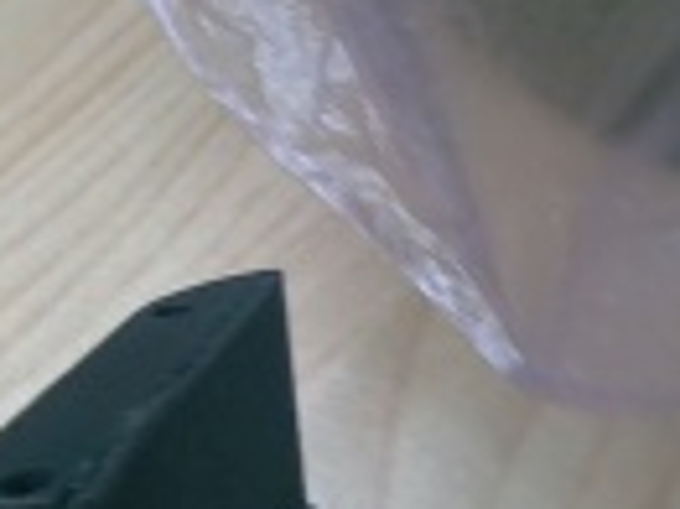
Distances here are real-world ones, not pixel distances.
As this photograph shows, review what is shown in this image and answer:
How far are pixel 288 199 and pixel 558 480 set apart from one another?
0.205ft

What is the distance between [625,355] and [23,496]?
9.4 cm

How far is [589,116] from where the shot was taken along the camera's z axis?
16.5 centimetres

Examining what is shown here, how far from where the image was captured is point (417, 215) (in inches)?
6.53

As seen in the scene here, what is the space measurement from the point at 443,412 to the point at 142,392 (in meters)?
0.075

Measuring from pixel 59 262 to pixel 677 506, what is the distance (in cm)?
9.6

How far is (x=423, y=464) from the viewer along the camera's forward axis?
0.482 feet

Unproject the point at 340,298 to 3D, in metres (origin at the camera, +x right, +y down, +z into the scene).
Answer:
(0.001, 0.006, 0.165)

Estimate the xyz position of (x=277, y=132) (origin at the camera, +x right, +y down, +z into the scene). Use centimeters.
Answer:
(-0.8, -1.8, 17.6)

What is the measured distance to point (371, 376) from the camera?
15.7cm

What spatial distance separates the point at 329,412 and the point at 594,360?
1.42 inches

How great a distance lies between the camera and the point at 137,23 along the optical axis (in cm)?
20.9

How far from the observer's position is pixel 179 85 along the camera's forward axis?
0.198 m

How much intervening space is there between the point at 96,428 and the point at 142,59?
0.439 ft

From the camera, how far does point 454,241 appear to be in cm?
16.3

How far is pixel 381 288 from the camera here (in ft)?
0.543

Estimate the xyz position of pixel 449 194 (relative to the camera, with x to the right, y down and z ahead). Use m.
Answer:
(0.016, -0.009, 0.166)

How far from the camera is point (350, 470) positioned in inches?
5.86
